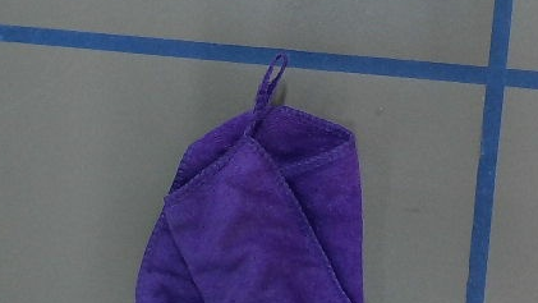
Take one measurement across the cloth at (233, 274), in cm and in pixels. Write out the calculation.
Real span ≈ 12.8 cm
Edges: (136, 296), (361, 247)
Span in the image = √((361 - 136)² + (296 - 247)²) = 230 px
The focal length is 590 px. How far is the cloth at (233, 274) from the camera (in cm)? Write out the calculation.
Distance = focal length × real span / span in the image = 590 × 12.8 / 230 = 32.8 cm
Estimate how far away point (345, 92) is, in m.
0.336
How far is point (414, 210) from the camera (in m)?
0.331
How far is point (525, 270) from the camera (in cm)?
32.4
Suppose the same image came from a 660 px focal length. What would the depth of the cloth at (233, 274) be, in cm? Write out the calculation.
Distance = focal length × real span / span in the image = 660 × 12.8 / 230 = 36.7 cm
